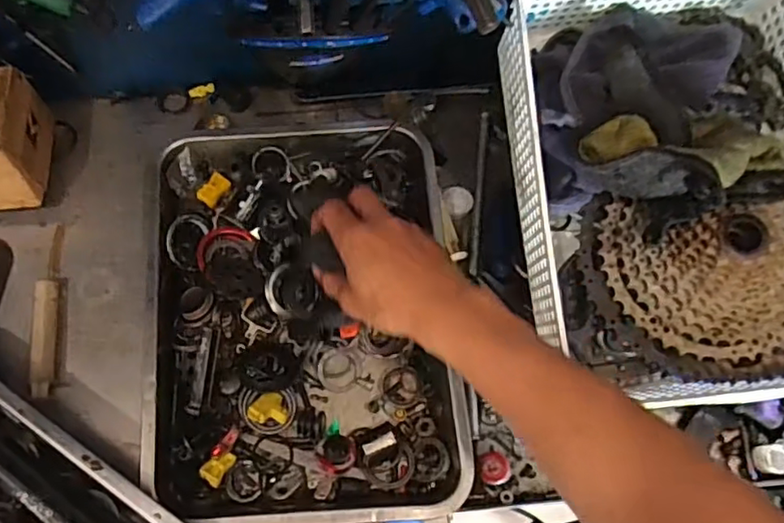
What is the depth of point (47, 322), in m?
0.544
